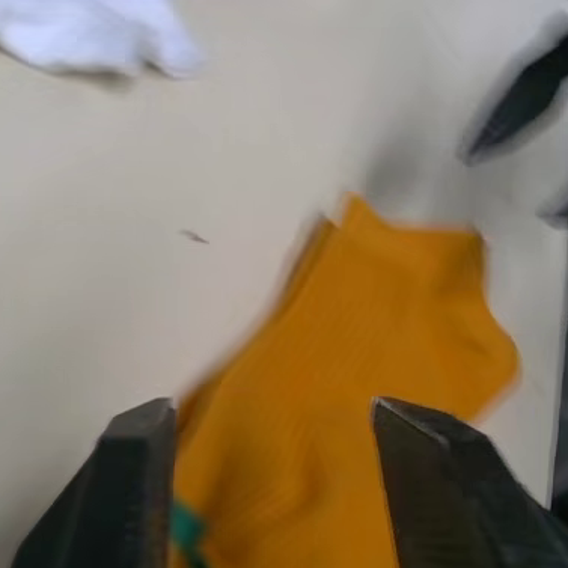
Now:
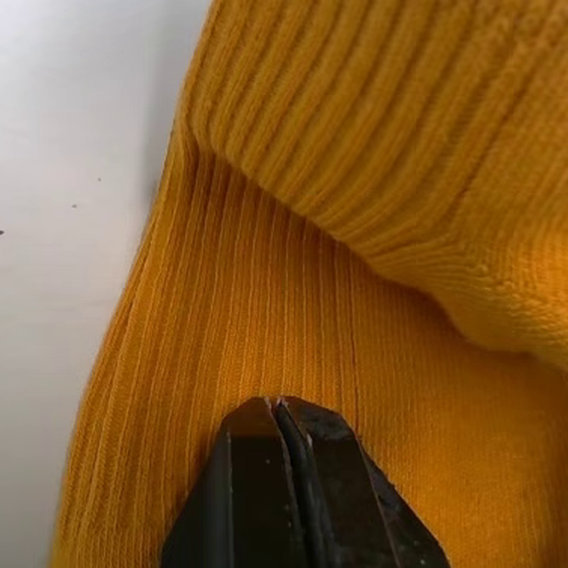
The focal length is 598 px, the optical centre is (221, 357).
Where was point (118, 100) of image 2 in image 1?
[281, 203]
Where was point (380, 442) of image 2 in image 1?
[359, 403]
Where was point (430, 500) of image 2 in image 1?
[373, 436]
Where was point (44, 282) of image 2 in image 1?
[224, 271]
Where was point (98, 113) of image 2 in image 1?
[269, 206]
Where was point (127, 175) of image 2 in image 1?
[276, 241]
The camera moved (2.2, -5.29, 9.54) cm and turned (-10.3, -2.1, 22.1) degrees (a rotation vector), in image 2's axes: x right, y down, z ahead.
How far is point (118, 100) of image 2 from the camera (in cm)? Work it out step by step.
In image 1: (281, 203)
Lens distortion: small
Without the rotation = (281, 203) rotated by (10.3, 2.1, -22.1) degrees = (219, 67)
Shift in x = 219 - 118 = 101 px
Pixels from centre = 219 - 221 = -2 px
Depth = (focal length * move right - pixels from centre * move ahead) / shift = (598 * 2.2 - (-2) * 9.54) / 101 = (1315.6 - (-19.08)) / 101 = 1334.68 / 101 = 13.2 cm
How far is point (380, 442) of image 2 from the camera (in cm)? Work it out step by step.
In image 1: (359, 403)
Lens distortion: small
Without the rotation = (359, 403) rotated by (10.3, 2.1, -22.1) degrees = (370, 237)
Shift in y = 237 - 442 = -205 px
Pixels from centre = 237 - 357 = -120 px
Depth = (focal length * move down - pixels from centre * move ahead) / shift = (598 * (-5.29) - (-120) * 9.54) / (-205) = (-3163.42 - (-1144.8)) / (-205) = -2018.62 / (-205) = 9.8 cm
